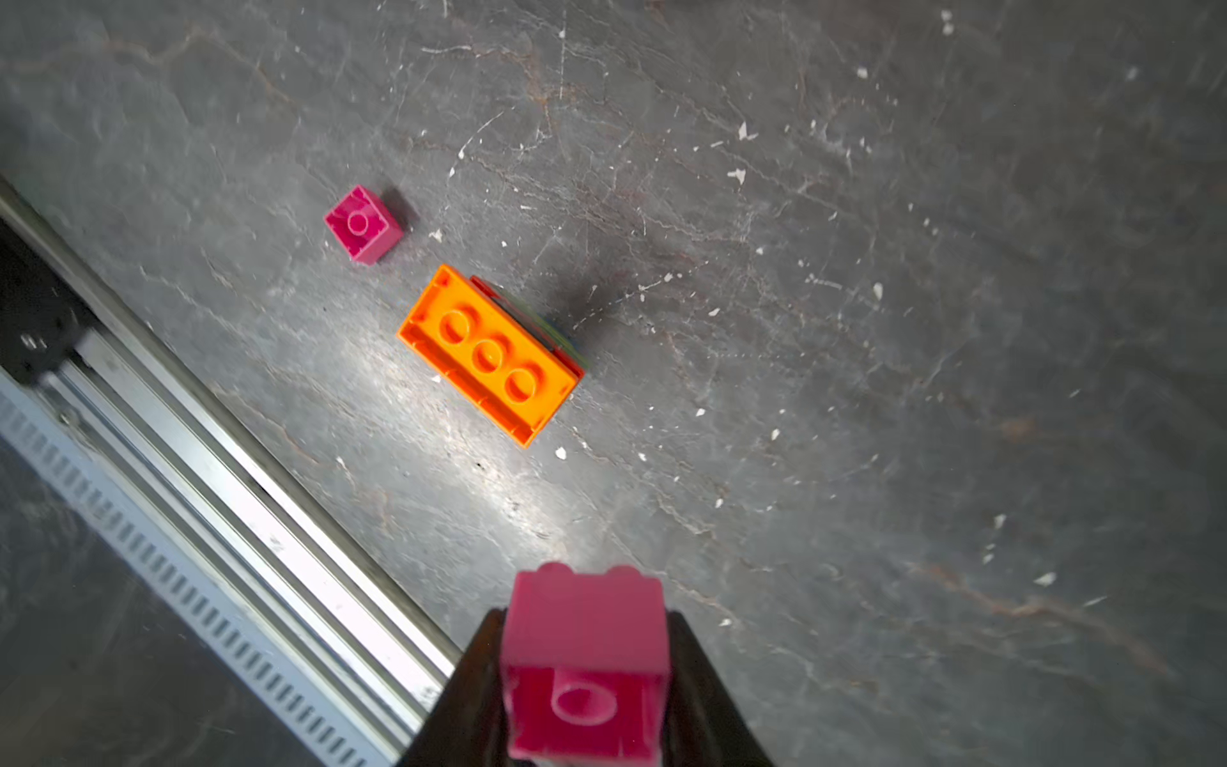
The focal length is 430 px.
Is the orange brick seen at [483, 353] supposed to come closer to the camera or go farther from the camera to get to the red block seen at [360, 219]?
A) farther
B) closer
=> A)
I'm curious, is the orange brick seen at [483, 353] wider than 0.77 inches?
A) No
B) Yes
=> B)
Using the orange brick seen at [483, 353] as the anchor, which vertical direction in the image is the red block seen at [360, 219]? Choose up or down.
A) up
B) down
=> A)
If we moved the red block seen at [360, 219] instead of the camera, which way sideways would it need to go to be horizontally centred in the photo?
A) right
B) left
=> A)
